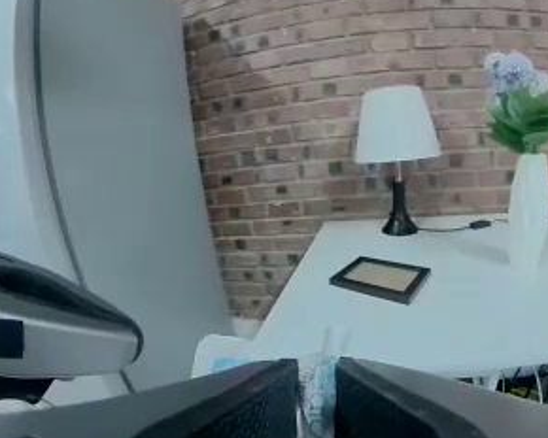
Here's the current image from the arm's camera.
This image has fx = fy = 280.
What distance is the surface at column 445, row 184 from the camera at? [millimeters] 729
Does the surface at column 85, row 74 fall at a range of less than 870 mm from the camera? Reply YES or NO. YES.
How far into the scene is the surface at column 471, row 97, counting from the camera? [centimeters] 63.7
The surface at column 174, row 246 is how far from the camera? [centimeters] 76.4
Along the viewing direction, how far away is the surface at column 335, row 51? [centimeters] 72.5
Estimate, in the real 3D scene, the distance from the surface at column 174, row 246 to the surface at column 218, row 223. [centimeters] 25.6
